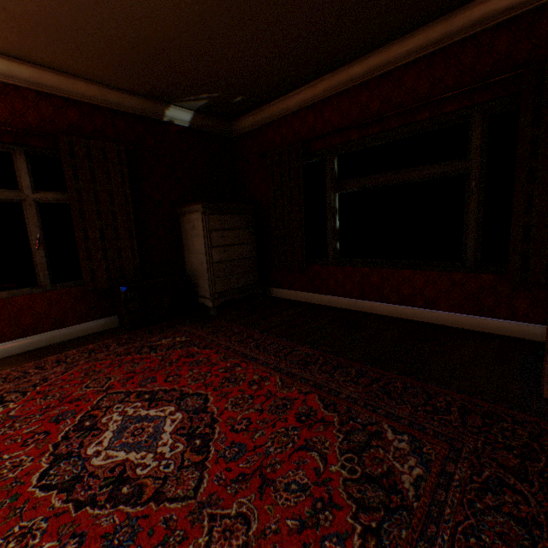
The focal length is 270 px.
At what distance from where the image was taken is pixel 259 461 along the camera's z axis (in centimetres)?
145

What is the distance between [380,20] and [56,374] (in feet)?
15.1

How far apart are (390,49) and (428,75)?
531mm

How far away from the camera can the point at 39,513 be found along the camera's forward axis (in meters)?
1.24

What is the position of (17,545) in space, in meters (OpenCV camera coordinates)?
(-1.04, 1.10, 1.11)

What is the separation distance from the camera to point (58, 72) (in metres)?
3.18

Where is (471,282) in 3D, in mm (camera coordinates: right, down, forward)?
(2151, 98, 2986)

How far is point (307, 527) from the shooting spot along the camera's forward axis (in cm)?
112

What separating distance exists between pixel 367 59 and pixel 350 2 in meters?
0.89

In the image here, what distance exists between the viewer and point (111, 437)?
1690 mm

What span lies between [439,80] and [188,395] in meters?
3.89

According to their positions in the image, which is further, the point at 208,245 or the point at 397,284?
the point at 208,245

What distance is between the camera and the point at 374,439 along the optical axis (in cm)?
155

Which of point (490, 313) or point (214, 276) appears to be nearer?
point (490, 313)

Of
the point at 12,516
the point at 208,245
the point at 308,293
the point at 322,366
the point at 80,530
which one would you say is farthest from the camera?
the point at 308,293

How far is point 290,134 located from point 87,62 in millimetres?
2649

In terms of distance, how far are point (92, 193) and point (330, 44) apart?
335 centimetres

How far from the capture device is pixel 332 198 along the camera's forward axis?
406 cm

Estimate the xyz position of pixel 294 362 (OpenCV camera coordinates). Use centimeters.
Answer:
(18, 80, 248)

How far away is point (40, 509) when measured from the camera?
125cm

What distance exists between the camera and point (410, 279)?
3.41m

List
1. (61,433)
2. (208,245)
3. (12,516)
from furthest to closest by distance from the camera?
(208,245)
(61,433)
(12,516)

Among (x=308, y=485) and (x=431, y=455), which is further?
(x=431, y=455)
